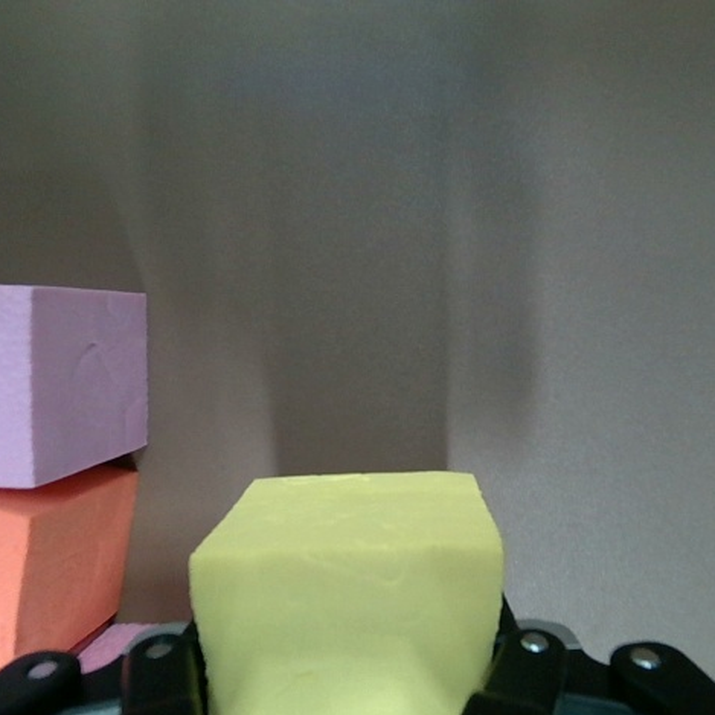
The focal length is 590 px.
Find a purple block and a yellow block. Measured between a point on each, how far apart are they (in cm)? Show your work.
Purple block: pixel (29, 374), depth ≈ 16.8 cm
Yellow block: pixel (348, 590), depth ≈ 11.3 cm
Gap across the image ≈ 10.5 cm
Depth gap = 16.8 - 11.3 = 5.5 cm
Straight-line distance = √(gap across the image² + depth gap²) = √(10.5² + 5.5²) = 11.9 cm
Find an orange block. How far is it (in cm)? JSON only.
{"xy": [17, 570], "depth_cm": 17.2}
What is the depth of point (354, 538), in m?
0.117
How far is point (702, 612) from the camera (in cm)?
21.6
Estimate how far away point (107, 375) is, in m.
0.205
